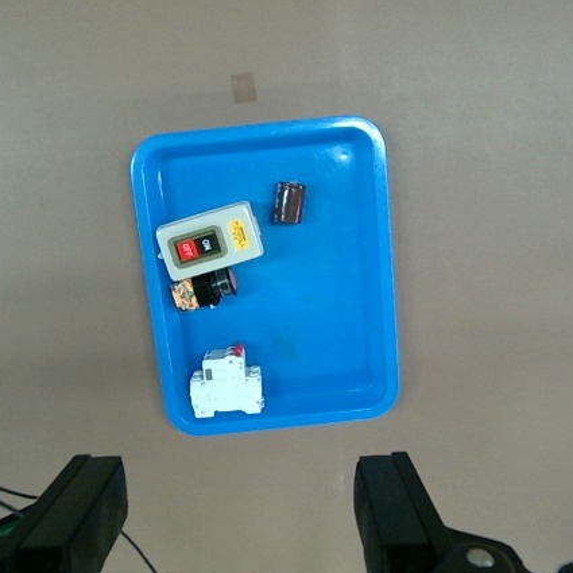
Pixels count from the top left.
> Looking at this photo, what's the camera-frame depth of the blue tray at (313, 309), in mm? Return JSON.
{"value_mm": 596}
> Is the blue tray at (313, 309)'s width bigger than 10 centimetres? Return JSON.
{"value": true}
